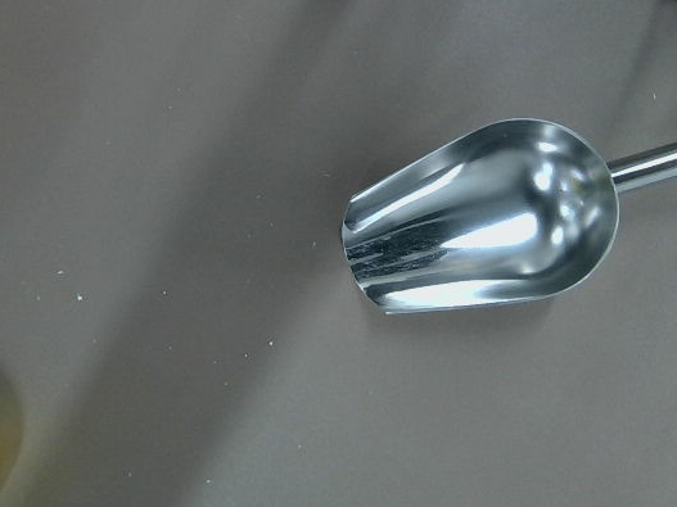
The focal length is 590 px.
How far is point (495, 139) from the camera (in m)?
0.324
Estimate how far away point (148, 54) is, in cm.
36.7
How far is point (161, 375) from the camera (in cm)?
35.0
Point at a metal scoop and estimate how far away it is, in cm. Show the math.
Pixel: (482, 218)
Opposite edges: (533, 119), (552, 295)
Apparent span = √((552 - 533)² + (295 - 119)²) = 177 px
Physical span ≈ 9.5 cm
Depth = focal length · physical span / apparent span = 590 · 9.5 / 177 = 31.7 cm
